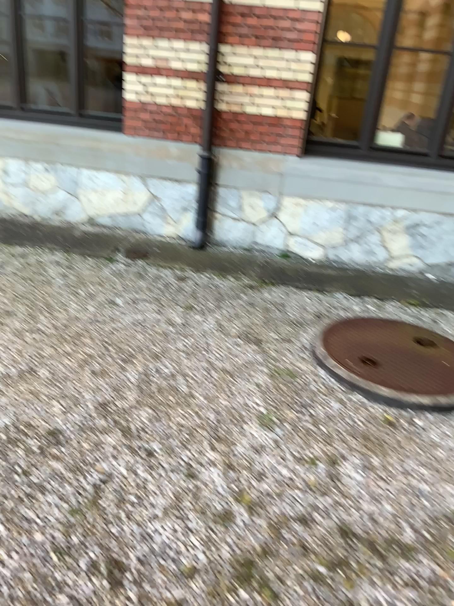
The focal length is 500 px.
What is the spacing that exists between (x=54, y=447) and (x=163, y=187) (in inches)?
114

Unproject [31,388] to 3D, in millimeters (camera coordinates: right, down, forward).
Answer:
(-938, 441, 2398)

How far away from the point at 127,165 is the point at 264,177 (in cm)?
123

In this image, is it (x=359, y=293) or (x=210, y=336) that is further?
(x=359, y=293)

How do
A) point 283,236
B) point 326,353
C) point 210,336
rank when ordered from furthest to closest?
1. point 283,236
2. point 210,336
3. point 326,353

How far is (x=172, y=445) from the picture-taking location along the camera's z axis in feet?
6.93

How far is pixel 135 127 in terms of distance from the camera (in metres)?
4.40

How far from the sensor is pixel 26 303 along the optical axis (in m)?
3.22

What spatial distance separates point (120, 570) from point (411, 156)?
3.95 metres

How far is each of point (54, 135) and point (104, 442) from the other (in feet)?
11.0

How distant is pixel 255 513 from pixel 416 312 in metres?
2.27

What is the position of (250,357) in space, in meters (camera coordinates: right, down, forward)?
(0.14, 0.35, 2.85)

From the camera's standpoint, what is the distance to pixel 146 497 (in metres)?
1.85

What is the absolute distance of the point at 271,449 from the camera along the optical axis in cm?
213

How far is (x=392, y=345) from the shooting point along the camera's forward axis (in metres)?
2.96

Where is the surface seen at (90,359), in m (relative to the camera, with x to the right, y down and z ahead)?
(-0.73, 0.34, 2.69)

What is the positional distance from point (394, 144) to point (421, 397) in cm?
266

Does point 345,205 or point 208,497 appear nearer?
point 208,497

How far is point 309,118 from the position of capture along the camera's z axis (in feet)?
14.4

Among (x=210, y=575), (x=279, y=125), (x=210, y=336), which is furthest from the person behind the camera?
(x=279, y=125)

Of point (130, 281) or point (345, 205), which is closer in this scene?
point (130, 281)

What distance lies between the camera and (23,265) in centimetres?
380

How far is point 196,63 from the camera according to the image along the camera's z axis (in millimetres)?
4082
